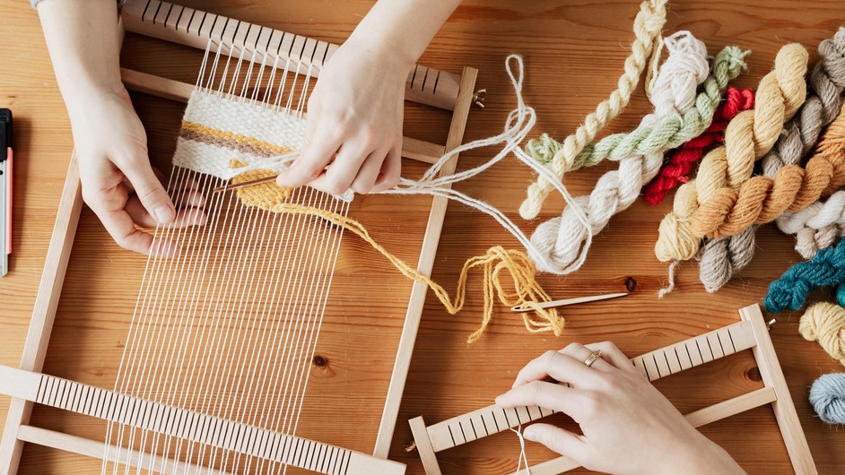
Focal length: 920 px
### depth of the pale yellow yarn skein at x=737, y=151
The depth is 27.9 inches.

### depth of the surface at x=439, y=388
The depth is 29.2 inches.

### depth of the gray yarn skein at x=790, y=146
The depth is 28.5 inches.

